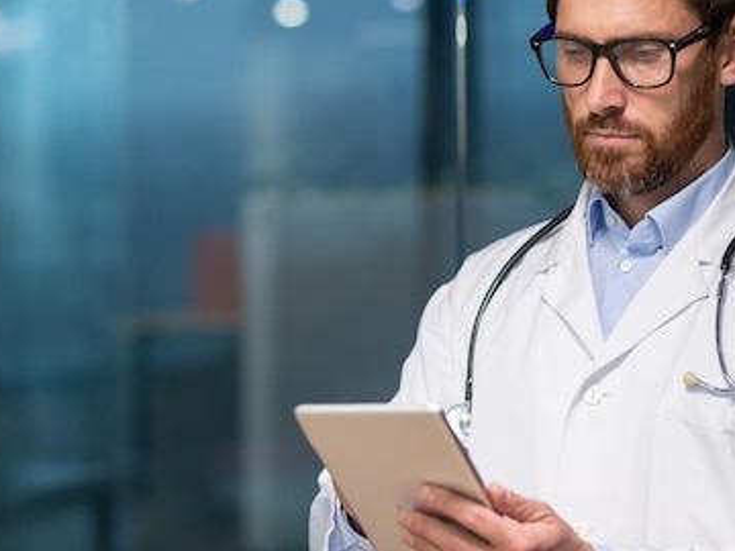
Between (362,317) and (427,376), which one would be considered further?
(362,317)

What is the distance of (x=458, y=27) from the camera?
3.16 metres

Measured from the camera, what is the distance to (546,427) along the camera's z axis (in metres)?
1.82

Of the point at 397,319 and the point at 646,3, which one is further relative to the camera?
the point at 397,319

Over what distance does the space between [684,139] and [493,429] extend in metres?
0.35

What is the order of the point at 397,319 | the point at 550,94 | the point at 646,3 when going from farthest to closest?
the point at 397,319, the point at 550,94, the point at 646,3

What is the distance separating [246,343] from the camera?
12.5 ft

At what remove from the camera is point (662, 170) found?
178 cm

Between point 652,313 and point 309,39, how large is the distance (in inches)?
81.9

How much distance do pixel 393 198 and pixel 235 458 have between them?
2.07 feet

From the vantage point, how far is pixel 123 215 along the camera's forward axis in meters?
3.88

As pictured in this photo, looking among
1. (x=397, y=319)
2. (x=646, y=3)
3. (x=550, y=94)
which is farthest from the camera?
(x=397, y=319)

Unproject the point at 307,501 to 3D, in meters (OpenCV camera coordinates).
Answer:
(-0.12, 0.45, 3.77)

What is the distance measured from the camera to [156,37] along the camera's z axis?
382 cm

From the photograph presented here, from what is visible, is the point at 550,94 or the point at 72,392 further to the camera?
the point at 72,392

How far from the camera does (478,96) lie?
3.15 meters

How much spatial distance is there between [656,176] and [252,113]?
2.11 metres

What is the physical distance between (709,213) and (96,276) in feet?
7.38

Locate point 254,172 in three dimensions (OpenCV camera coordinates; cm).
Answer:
(-23, -21, 381)

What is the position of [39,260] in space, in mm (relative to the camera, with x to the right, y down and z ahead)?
(-673, -32, 3874)

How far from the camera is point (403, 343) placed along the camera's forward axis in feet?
12.0

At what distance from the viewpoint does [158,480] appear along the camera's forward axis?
153 inches

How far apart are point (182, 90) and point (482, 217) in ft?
3.16
